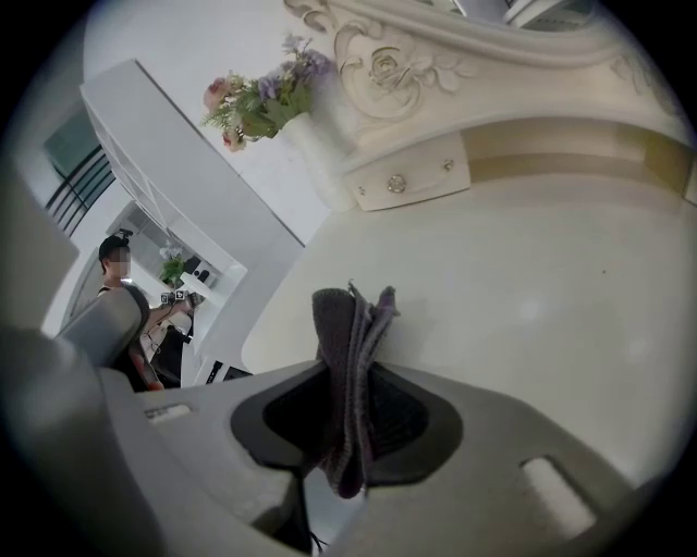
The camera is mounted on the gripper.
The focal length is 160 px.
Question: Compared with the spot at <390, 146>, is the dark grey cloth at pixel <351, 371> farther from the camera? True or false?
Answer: False

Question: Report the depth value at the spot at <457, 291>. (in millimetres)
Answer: 119 millimetres

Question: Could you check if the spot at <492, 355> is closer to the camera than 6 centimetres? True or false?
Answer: False

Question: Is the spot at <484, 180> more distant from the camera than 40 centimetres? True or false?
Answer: False

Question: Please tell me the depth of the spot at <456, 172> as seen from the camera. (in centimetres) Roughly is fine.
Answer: 16 centimetres

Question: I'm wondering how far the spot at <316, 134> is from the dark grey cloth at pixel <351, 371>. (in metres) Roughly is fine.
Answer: 0.36 metres

